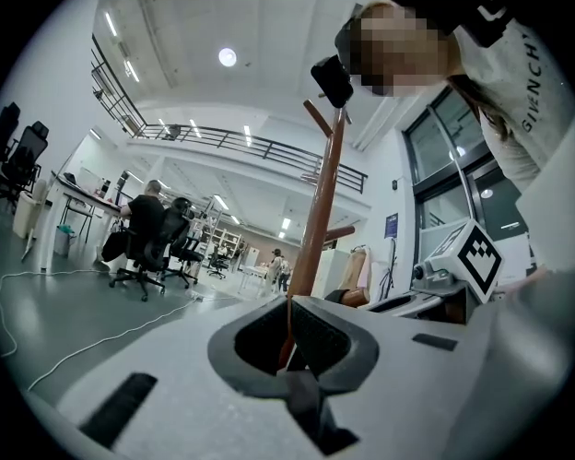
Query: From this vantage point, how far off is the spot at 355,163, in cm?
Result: It's roughly 346.6 centimetres from the lens.
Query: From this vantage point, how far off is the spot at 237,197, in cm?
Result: It's roughly 484.6 centimetres from the lens.
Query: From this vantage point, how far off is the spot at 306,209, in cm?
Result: It's roughly 424.0 centimetres from the lens.
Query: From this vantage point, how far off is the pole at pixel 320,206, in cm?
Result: It's roughly 19.5 centimetres from the lens.
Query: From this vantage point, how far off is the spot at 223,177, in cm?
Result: It's roughly 364.8 centimetres from the lens.
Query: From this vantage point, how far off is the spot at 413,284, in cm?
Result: It's roughly 154.7 centimetres from the lens.
